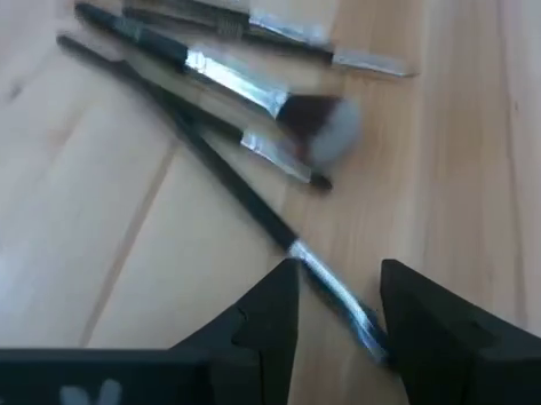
### To pass between the slim dark-handled makeup brush at pixel (363,324) and the thin dark makeup brush at pixel (246,137) without going around either, which side of the thin dark makeup brush at pixel (246,137) should the fingers skim past, left or right?
A) right
B) left
A

### Turn the image a quarter turn anticlockwise: which of the slim dark-handled makeup brush at pixel (363,324) or the thin dark makeup brush at pixel (246,137) is then nearer the left-hand edge?
A) the thin dark makeup brush
B) the slim dark-handled makeup brush
A

### Putting the thin dark makeup brush at pixel (246,137) and the slim dark-handled makeup brush at pixel (363,324) in a lunchbox without changing their sideways order in the image, on which side does the thin dark makeup brush at pixel (246,137) end up: left or right?
A) right
B) left
B

